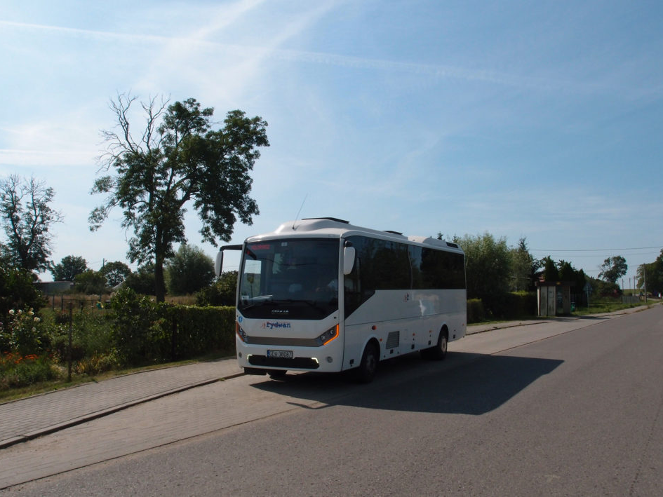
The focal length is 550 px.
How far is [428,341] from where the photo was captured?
13756mm

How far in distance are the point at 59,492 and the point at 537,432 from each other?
543 centimetres

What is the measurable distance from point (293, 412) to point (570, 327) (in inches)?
980

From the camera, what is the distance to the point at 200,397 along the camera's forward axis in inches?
369

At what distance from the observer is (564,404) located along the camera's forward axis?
8.74 m

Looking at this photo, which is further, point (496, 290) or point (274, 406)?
point (496, 290)

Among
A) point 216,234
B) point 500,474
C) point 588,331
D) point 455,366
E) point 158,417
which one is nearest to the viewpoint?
point 500,474

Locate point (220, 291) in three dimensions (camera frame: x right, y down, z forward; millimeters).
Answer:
(-5414, 2124, 27000)

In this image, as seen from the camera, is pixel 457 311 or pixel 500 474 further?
pixel 457 311

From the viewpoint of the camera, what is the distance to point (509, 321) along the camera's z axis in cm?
3685

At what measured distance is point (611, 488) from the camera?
503 centimetres

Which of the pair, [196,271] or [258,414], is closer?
[258,414]

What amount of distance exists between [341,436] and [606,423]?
3.66 meters

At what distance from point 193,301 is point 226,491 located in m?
30.4

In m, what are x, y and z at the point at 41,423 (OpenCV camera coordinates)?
(-4.01, 2.41, 7.63)

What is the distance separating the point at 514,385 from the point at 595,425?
126 inches

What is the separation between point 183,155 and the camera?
1540 inches

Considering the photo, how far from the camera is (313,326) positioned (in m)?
9.71

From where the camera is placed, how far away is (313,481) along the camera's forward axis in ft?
17.1

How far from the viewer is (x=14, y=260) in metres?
57.9

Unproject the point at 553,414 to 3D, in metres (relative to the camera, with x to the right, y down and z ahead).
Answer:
(3.20, 2.39, 7.99)

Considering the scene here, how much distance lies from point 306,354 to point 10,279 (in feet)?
41.2

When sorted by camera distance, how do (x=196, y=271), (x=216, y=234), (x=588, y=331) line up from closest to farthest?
(x=588, y=331) → (x=216, y=234) → (x=196, y=271)
